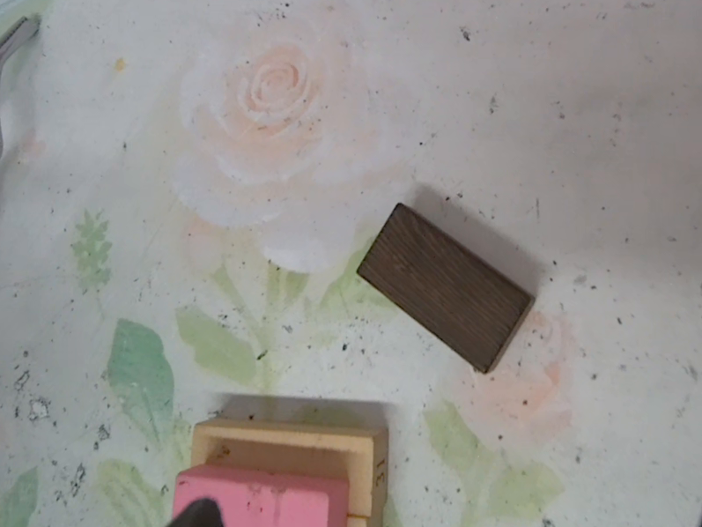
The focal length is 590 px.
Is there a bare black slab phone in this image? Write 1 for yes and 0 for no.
0

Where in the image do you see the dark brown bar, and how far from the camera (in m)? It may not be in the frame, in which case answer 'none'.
(444, 298), 0.208 metres

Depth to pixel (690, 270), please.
around 0.186 metres

